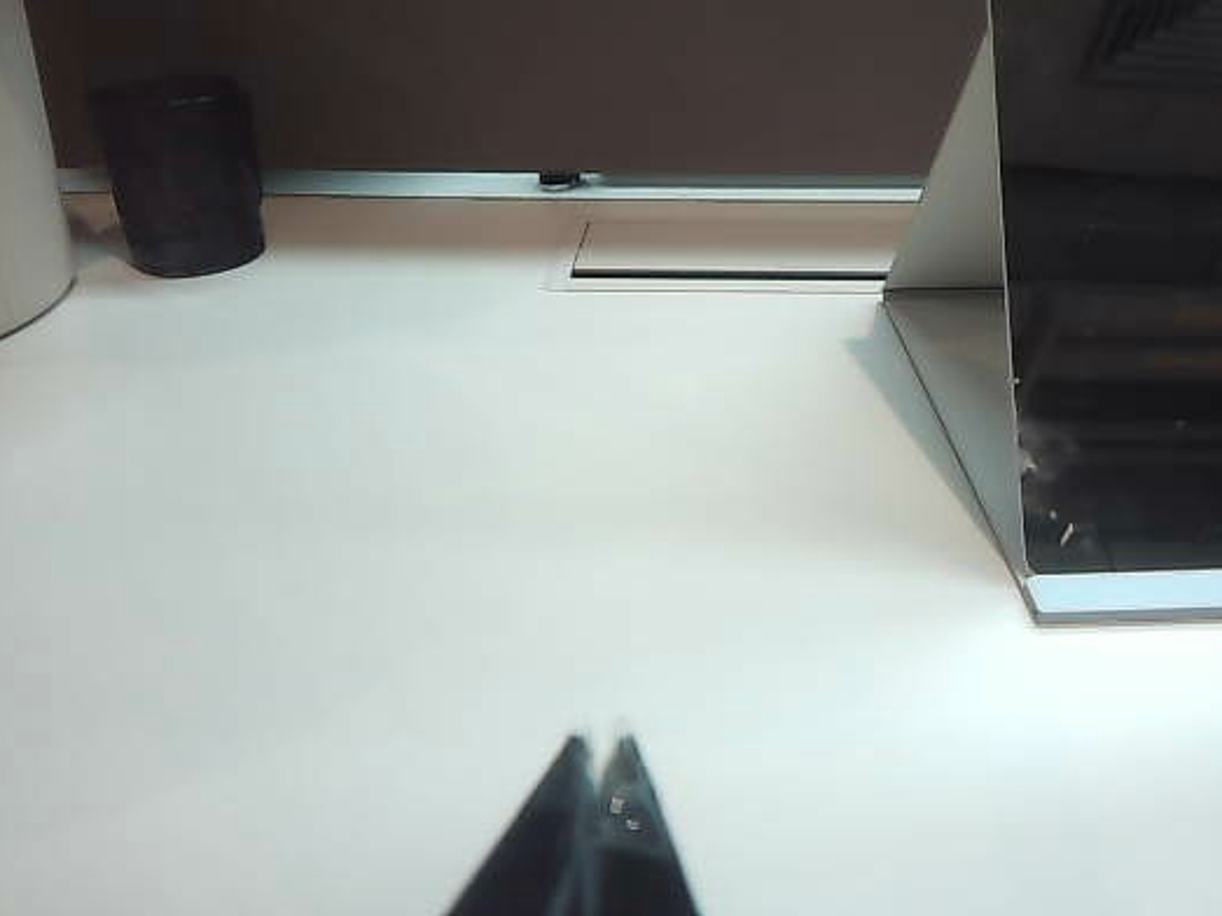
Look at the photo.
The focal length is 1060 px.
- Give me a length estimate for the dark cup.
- 10.9 centimeters
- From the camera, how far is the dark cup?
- 57.4 centimeters
